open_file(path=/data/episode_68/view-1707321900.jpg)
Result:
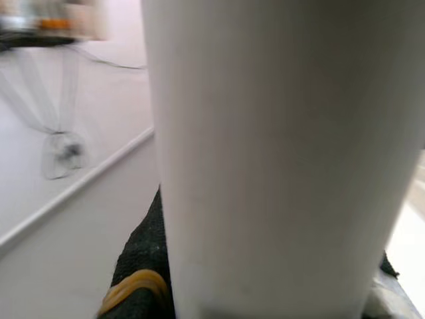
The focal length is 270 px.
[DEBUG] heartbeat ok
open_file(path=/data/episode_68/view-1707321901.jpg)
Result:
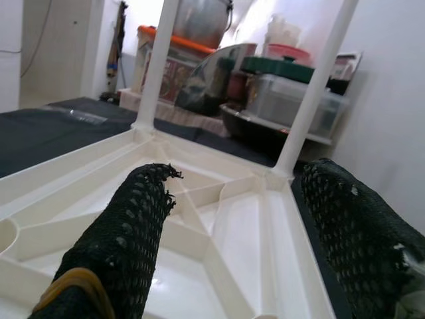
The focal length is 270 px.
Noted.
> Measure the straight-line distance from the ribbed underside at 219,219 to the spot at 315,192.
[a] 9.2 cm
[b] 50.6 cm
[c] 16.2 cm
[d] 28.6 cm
d
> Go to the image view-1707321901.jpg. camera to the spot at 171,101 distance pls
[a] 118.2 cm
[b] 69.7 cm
a
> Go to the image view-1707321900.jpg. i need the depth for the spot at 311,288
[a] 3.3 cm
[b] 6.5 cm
b
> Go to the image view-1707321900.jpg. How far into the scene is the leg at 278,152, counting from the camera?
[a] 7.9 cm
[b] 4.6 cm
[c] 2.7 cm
b
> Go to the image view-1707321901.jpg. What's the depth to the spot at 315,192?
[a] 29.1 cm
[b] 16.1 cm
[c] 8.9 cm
c
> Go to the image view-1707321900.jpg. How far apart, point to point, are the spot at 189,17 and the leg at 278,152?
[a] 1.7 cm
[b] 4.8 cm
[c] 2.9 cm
c
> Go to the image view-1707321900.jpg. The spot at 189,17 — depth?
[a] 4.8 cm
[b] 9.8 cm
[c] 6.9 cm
a
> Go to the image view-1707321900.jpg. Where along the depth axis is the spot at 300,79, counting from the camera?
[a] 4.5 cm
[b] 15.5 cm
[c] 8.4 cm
a
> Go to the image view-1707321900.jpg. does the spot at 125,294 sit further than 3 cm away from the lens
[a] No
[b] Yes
b
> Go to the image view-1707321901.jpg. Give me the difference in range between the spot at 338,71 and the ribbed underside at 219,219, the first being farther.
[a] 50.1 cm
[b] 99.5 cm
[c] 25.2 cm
a
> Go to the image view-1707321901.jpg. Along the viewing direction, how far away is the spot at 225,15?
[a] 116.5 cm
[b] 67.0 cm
a
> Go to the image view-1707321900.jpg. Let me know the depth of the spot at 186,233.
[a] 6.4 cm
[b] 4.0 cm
a
